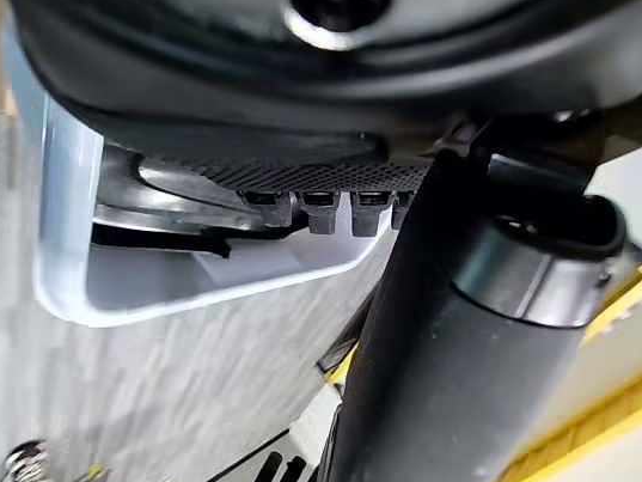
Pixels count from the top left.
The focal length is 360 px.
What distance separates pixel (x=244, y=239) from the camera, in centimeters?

Seen from the camera, pixel (x=244, y=239) lies at a depth of 45.5 cm.

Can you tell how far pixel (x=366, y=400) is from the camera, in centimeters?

Judging by eye, pixel (x=366, y=400) is 8.3 cm from the camera.

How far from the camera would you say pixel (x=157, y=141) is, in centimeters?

Looking through the camera, pixel (x=157, y=141) is about 6.7 cm away.

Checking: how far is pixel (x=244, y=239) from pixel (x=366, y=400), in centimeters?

Between pixel (x=244, y=239) and pixel (x=366, y=400), the distance is 38.8 cm.

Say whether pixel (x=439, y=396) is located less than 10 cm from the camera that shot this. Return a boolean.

True

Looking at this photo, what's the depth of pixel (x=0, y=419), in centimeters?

Pixel (x=0, y=419) is at a depth of 95.9 cm.

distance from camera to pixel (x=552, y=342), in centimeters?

The range from the camera to pixel (x=552, y=342) is 5.9 cm.

